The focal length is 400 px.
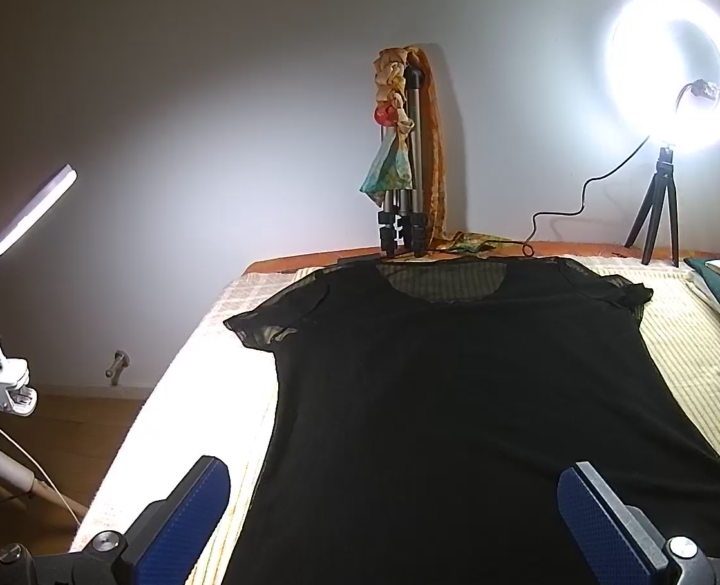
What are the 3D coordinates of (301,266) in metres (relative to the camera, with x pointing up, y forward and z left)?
(0.044, 0.662, 0.098)

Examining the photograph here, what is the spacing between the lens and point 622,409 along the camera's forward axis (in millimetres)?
286

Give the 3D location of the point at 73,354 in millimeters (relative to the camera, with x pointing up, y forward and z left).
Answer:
(-140, 866, 791)

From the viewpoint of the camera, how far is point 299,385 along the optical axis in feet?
1.249

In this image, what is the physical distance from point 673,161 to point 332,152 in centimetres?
60.9

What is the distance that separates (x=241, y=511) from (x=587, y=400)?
1.024 ft

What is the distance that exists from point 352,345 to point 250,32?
50.5cm

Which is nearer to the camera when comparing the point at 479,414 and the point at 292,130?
the point at 479,414

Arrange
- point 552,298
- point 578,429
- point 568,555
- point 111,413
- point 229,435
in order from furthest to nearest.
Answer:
point 111,413 > point 552,298 > point 229,435 > point 578,429 > point 568,555

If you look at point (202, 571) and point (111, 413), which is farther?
point (111, 413)

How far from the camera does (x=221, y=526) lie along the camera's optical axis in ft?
0.821

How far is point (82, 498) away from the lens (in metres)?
0.660

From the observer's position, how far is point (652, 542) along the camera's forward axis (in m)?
0.053

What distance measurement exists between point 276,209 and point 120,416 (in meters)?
0.722

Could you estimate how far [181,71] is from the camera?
53.7cm

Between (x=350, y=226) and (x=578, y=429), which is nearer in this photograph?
(x=578, y=429)

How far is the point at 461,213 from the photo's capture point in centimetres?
64.6

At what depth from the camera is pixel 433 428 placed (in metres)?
0.308

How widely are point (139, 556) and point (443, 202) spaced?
2.023 ft

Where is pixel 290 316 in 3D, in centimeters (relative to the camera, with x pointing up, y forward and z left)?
(-2.9, 49.4, 8.8)

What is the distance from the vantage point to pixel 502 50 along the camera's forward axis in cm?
50.4

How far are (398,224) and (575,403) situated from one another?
1.316ft

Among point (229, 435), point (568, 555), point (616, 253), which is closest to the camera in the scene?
point (568, 555)
